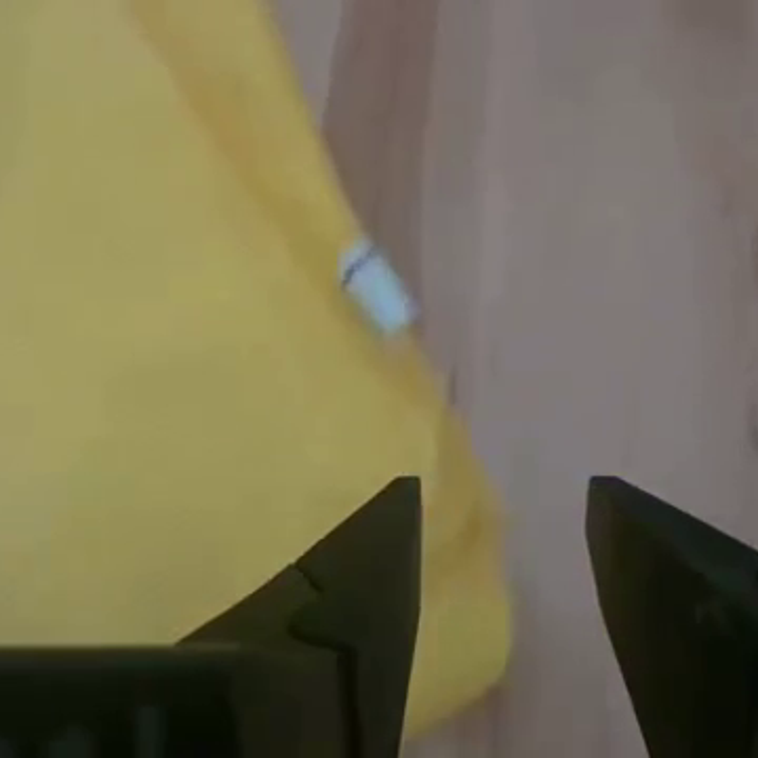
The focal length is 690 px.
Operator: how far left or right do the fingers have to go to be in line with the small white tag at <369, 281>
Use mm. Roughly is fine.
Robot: left 28 millimetres
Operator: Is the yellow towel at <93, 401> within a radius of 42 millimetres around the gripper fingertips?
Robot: no
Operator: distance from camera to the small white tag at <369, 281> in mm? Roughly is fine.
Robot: 166 millimetres
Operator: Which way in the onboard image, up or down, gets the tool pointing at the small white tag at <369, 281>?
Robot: up
